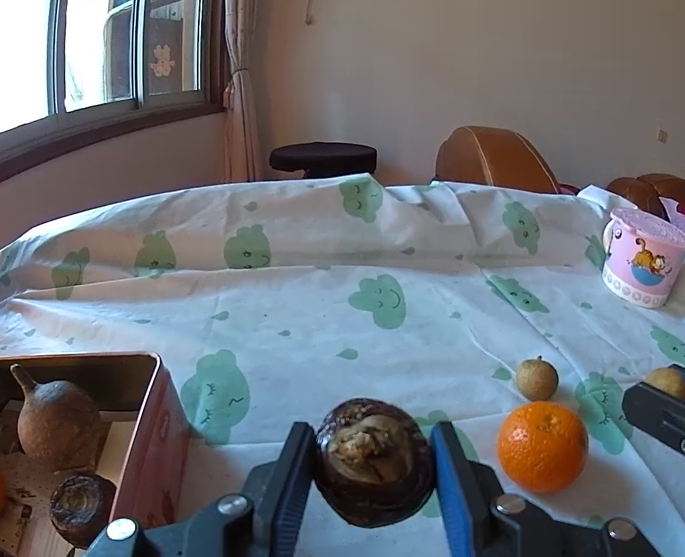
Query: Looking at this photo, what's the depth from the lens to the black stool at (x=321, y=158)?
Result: 1.940m.
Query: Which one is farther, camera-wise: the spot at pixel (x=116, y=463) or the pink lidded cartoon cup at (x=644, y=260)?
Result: The pink lidded cartoon cup at (x=644, y=260).
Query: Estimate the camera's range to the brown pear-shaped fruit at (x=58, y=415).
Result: 0.134m.
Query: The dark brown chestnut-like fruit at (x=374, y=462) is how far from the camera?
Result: 0.094m.
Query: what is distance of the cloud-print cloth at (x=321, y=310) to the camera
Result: 0.284m.
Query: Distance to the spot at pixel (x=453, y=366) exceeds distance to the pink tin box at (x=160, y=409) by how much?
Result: 0.083m.
